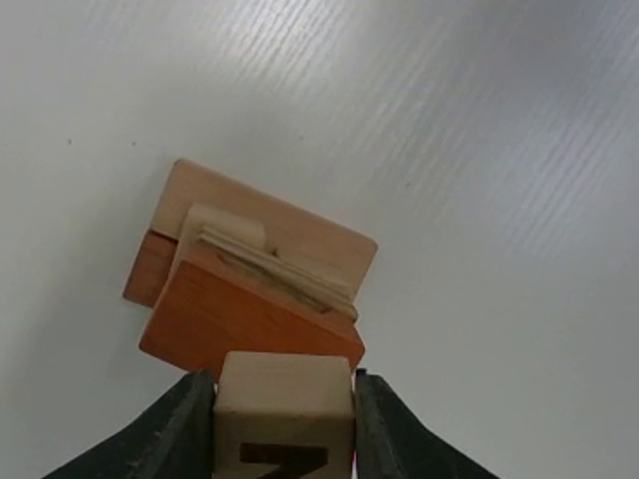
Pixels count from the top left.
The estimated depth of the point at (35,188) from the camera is 27.7 cm.
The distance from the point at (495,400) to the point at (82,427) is 19.3 cm.
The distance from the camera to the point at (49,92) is 27.1 cm.
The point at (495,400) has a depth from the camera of 32.1 cm.
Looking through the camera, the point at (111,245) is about 28.5 cm away.
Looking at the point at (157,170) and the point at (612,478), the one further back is the point at (612,478).
